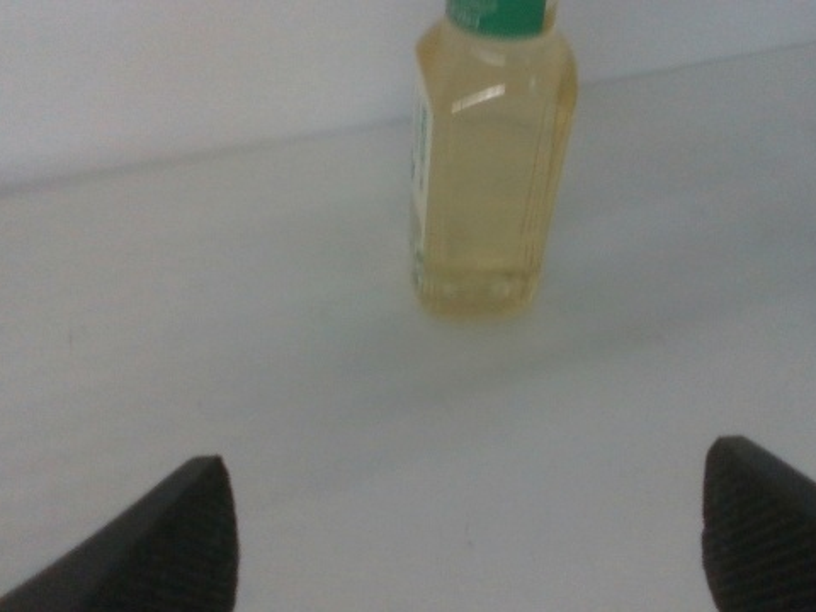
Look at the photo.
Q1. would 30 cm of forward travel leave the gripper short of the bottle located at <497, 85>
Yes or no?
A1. No

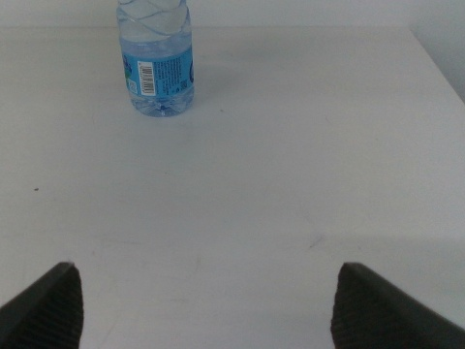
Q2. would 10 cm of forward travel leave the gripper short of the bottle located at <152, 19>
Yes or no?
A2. Yes

